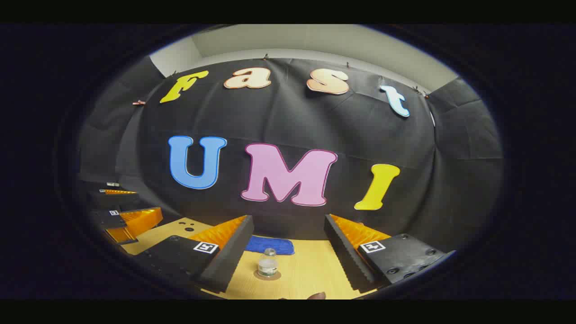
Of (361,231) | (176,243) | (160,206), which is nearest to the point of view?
(176,243)

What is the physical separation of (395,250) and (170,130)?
95.1cm

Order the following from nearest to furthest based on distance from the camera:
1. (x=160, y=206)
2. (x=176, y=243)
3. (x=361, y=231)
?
(x=176, y=243)
(x=361, y=231)
(x=160, y=206)

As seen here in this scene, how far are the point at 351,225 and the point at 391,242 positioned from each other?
4.7 centimetres

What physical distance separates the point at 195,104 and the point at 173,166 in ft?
1.396

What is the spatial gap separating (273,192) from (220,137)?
1.327ft

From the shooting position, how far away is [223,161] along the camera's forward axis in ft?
2.210

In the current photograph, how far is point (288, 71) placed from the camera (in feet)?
2.306

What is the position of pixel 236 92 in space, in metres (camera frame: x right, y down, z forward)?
(-0.271, -0.531, 0.671)

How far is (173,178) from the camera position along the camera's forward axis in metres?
0.643

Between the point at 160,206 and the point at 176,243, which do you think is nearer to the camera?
the point at 176,243

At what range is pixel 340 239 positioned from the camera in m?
0.098

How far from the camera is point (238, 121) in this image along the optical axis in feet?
2.180

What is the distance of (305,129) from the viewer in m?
0.659

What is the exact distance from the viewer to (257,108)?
0.667 m

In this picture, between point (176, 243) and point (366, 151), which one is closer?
point (176, 243)

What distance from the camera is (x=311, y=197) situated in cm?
68.7

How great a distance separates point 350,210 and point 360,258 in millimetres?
737

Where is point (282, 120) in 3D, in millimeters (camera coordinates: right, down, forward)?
(-9, -297, 658)

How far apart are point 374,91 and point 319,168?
0.726m

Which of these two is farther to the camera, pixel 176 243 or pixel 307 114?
pixel 307 114

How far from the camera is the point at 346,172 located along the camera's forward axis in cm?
68.7

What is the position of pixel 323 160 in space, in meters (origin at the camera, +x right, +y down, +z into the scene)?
(0.180, -0.080, 0.663)
